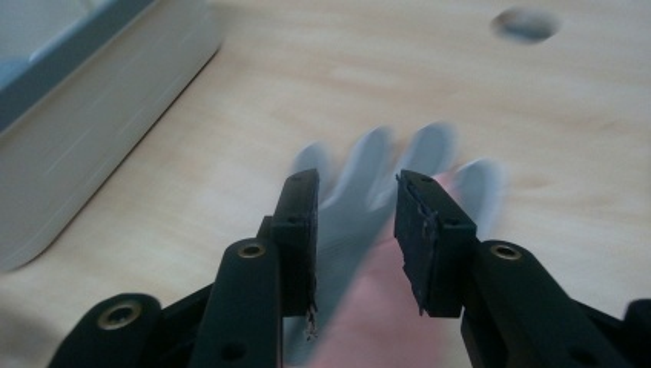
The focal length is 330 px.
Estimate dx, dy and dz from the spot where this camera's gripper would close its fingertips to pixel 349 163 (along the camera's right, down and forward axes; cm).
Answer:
(0.6, -1.9, 9.4)

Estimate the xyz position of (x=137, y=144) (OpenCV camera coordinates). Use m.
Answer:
(-0.140, -0.029, 0.248)

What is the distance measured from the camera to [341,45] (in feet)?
0.964

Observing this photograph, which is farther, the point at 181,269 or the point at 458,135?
the point at 458,135

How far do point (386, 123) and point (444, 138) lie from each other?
1.74 inches

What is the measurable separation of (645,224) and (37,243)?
35.2cm

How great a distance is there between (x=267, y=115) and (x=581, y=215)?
0.703 ft

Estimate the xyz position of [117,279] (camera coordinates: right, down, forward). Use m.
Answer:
(-0.121, 0.056, 0.193)

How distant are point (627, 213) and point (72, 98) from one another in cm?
32.3

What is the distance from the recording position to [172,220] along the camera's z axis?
0.694ft

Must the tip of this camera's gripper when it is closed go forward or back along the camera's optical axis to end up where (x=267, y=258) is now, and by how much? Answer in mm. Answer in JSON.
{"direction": "back", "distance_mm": 43}

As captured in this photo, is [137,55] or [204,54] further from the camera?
[204,54]

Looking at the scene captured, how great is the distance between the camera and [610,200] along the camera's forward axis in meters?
0.196

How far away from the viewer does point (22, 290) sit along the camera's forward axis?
0.635 feet

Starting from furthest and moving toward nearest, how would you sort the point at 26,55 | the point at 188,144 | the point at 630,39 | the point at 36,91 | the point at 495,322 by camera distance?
1. the point at 26,55
2. the point at 630,39
3. the point at 188,144
4. the point at 36,91
5. the point at 495,322

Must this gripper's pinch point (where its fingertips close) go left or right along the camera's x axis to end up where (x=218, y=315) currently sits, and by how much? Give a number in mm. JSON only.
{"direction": "left", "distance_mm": 26}

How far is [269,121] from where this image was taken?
0.251m

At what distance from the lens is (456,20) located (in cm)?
30.0

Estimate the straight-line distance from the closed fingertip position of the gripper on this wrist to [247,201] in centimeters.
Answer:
11.8

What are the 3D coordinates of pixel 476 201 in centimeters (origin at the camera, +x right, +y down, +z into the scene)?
(7.9, 0.9, 17.4)

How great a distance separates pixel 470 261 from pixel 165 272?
17.7 cm

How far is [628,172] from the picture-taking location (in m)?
0.205

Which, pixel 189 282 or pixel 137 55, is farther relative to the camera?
pixel 137 55

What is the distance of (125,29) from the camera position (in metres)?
0.203

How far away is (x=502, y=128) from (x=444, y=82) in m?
0.059

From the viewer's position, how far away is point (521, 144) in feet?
0.729

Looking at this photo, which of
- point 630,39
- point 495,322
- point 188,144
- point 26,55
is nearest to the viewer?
point 495,322
